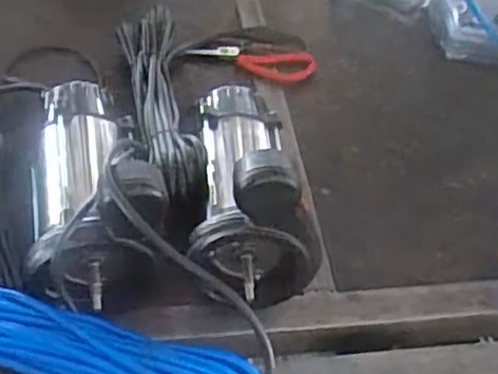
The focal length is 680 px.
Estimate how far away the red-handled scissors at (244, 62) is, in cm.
90.2
